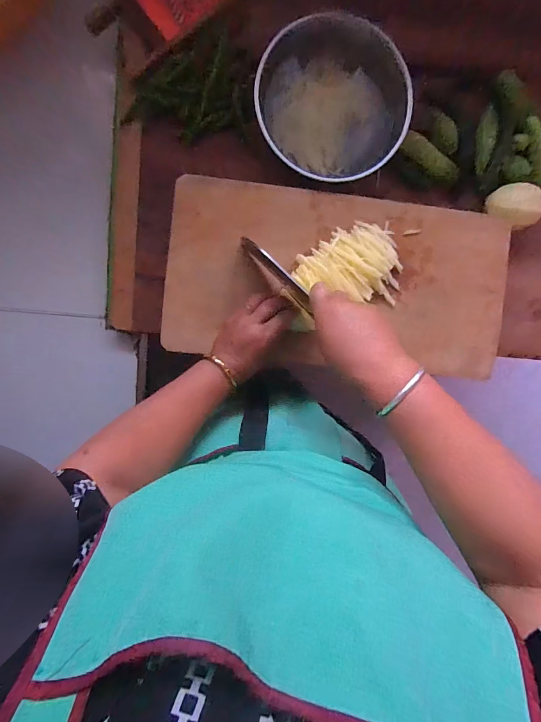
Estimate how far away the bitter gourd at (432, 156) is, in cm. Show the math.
Opposite edges: (405, 138), (456, 181)
Physical span ~ 9.7 cm
Span in pixels = sqrt((456 - 405)**2 + (181 - 138)**2) = 67 px
Focal length ~ 360 px
Depth = focal length * physical span / span in pixels = 360 * 9.7 / 67 = 52.1 cm
